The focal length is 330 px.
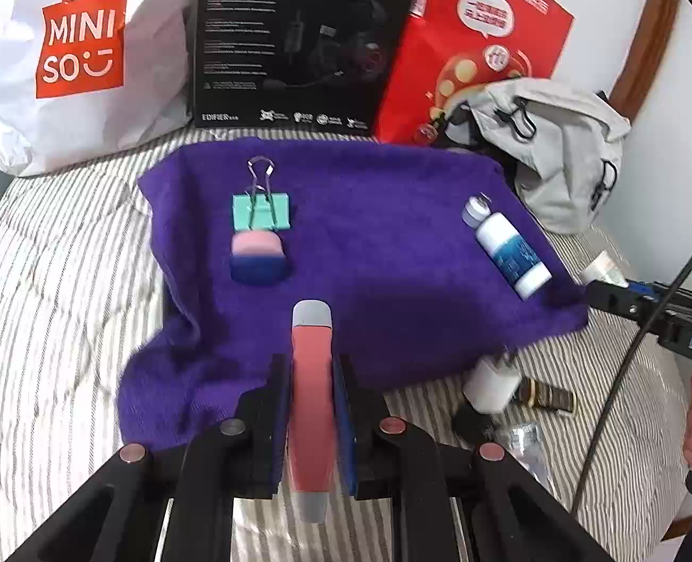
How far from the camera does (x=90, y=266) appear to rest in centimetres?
18.7

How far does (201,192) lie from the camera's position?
233 mm

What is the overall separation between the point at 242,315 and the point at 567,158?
0.374 m

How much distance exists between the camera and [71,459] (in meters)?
0.114

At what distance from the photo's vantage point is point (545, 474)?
17.6 centimetres

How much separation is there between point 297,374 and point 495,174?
1.075 ft

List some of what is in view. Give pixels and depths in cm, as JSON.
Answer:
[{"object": "pink pen", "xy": [311, 390], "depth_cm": 10.5}, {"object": "purple towel", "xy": [368, 252], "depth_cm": 25.1}]

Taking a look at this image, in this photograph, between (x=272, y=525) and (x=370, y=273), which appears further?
(x=370, y=273)

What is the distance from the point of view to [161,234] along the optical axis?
0.177 metres

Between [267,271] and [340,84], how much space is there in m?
0.236

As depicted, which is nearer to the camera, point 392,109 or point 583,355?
point 583,355

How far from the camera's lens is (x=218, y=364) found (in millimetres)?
158

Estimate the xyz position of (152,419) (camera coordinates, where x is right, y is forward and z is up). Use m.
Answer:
(-0.082, 0.114, -0.061)

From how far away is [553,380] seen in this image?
0.230m

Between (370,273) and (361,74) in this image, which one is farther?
(361,74)

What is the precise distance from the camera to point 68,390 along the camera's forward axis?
0.136 meters

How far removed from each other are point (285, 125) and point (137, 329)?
271mm

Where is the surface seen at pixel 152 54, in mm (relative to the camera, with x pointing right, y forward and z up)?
(-160, 194, 198)
